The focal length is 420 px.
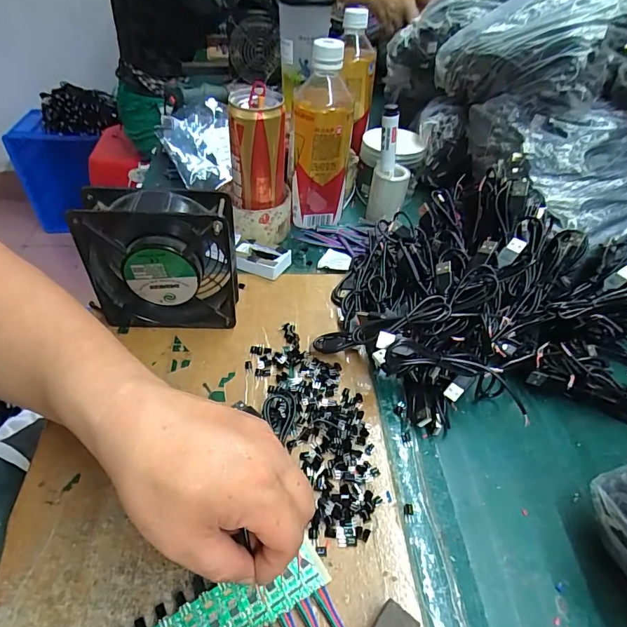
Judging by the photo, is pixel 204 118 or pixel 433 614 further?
pixel 204 118

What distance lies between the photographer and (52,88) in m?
1.478

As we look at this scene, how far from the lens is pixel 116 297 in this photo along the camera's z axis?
14.37 inches

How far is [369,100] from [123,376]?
56.3 cm

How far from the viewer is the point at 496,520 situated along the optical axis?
282 millimetres

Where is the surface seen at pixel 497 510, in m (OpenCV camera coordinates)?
(0.127, 0.137, 0.287)

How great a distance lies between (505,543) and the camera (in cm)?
27.2

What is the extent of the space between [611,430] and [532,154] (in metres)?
0.277

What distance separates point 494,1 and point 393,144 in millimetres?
286

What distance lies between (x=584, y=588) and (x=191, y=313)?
35.5cm

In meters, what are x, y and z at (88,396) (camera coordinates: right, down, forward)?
(-0.119, 0.044, 0.209)

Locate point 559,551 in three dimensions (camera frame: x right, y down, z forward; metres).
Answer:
(0.160, 0.157, 0.272)

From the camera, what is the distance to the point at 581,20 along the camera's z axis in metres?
0.449

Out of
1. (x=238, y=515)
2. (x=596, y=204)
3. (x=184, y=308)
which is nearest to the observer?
(x=238, y=515)

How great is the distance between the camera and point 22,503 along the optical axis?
26.0 cm

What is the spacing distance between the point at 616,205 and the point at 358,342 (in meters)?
0.298

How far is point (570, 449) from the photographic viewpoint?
328 millimetres

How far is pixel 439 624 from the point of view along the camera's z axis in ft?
0.772

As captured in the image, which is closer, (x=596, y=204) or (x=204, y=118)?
(x=596, y=204)

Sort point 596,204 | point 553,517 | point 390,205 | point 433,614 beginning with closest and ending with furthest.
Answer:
point 433,614 → point 553,517 → point 596,204 → point 390,205

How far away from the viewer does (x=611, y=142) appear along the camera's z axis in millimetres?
442

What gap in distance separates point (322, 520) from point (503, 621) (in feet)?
0.387

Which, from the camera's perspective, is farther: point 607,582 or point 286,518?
point 607,582
